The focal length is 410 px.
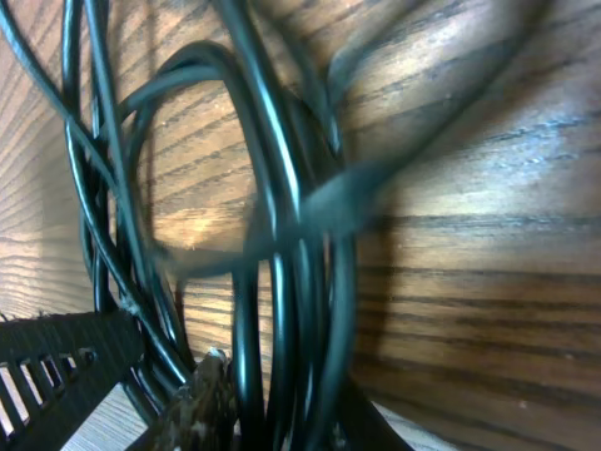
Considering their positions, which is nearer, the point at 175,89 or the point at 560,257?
the point at 560,257

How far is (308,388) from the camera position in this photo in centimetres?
8.0

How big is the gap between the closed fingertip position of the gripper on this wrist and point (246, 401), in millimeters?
13

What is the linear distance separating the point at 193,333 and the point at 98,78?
8.9cm

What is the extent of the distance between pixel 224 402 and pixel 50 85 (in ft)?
0.46

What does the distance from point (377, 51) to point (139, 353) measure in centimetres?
12.1

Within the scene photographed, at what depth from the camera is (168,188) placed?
12.4 centimetres

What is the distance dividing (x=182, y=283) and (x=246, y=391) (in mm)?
56

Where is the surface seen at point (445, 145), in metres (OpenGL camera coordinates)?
(0.025, 0.014, -0.073)

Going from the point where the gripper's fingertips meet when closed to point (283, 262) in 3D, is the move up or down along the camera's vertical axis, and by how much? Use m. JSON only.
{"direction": "up", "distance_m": 0.027}

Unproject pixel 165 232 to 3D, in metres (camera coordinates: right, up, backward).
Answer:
(-0.044, -0.002, -0.131)

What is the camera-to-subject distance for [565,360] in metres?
0.07

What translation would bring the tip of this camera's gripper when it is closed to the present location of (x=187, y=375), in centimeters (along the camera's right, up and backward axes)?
(-3.3, -1.6, -3.9)

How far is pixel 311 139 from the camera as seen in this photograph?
0.265ft

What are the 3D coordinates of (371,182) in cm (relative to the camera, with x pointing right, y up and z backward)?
(1.4, 0.9, -8.3)

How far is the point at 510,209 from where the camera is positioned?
69mm

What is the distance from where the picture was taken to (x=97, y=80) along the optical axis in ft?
0.42

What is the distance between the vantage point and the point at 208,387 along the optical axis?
0.07 meters

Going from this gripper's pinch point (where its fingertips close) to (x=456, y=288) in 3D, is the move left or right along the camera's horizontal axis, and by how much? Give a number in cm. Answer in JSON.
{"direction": "right", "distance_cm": 3.4}

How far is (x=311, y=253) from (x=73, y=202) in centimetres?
13.5

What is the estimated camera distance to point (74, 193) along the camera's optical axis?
165 millimetres

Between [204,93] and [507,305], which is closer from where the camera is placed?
[507,305]

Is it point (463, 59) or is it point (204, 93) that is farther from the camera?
point (204, 93)

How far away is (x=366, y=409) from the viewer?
0.07m

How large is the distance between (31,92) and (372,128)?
0.16 metres

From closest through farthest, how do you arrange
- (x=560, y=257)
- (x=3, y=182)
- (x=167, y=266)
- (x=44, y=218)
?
(x=560, y=257), (x=167, y=266), (x=44, y=218), (x=3, y=182)

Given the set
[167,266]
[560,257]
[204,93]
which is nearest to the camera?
[560,257]
